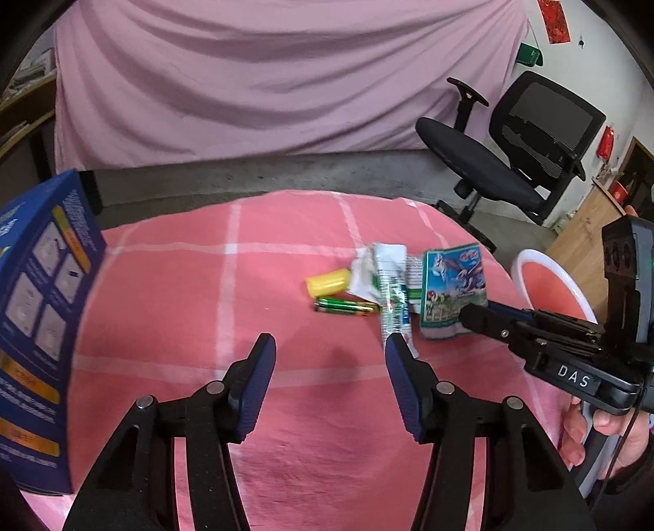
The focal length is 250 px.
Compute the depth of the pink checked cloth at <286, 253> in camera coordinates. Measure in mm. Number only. 190
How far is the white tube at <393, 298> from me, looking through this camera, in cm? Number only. 15.8
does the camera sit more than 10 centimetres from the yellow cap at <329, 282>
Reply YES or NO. YES
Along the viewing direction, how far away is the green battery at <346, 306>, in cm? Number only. 16.2
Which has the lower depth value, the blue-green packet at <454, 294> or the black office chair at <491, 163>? blue-green packet
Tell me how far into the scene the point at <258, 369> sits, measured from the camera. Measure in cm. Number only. 9.3
